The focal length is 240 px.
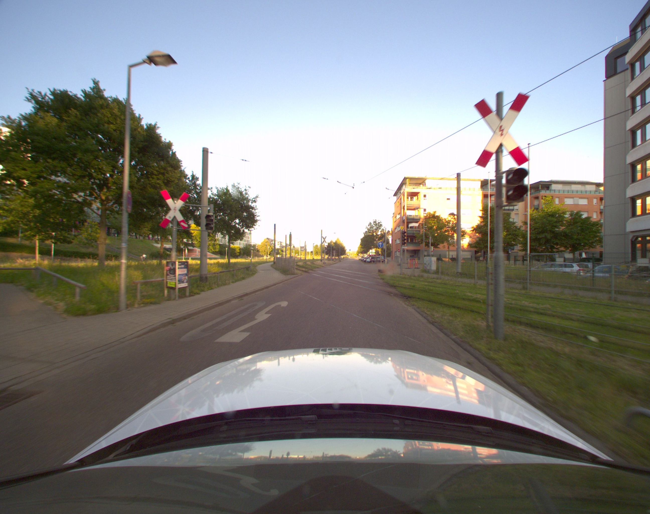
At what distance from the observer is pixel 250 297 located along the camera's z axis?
30.3 ft

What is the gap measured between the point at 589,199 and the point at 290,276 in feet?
222

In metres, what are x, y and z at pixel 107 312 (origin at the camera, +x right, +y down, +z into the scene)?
(-5.59, 1.41, 6.14)

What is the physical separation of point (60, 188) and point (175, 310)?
12.2 metres

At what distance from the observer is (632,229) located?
22.3 metres

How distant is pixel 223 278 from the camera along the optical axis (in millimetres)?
13326

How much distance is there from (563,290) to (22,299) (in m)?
19.3

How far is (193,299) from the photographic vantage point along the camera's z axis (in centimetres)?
814

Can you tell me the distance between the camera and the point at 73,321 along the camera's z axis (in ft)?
17.4

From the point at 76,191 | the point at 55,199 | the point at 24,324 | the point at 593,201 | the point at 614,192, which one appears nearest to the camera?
the point at 24,324

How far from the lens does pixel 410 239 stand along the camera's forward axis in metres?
50.6

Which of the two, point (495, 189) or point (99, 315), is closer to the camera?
point (495, 189)

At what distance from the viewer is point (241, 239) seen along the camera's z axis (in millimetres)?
33578

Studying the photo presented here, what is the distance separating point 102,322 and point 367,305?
257 inches

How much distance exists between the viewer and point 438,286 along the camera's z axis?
11.9 meters

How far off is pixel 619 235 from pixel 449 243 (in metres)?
18.5

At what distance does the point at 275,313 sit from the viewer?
654cm

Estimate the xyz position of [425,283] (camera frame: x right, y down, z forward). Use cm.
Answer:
(529, 150, 1337)

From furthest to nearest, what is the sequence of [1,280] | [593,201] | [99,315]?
[593,201], [1,280], [99,315]

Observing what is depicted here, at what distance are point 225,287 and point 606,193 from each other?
129ft

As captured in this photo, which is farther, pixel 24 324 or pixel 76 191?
pixel 76 191

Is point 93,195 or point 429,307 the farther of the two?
point 93,195

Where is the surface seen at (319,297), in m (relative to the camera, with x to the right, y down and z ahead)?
(-0.36, 1.54, 9.03)
